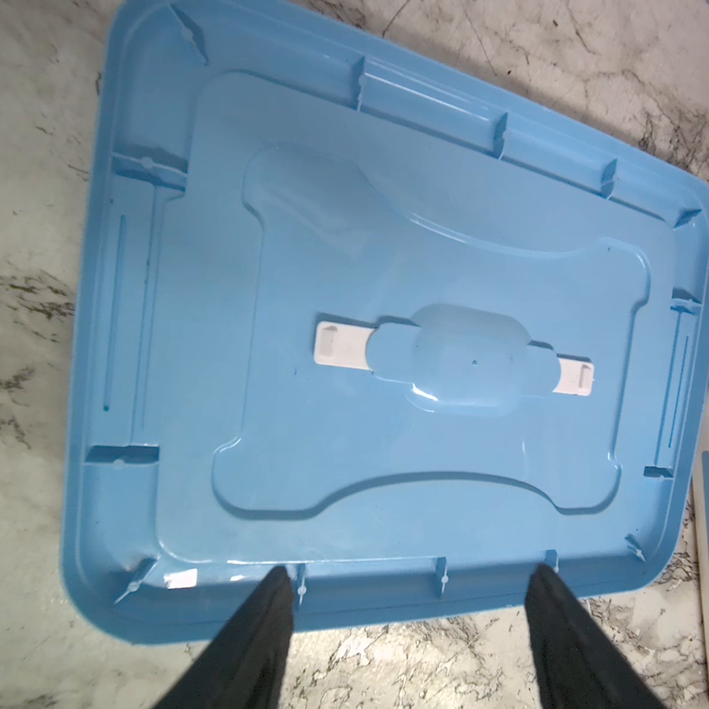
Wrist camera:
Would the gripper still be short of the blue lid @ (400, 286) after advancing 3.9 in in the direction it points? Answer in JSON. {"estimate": true}
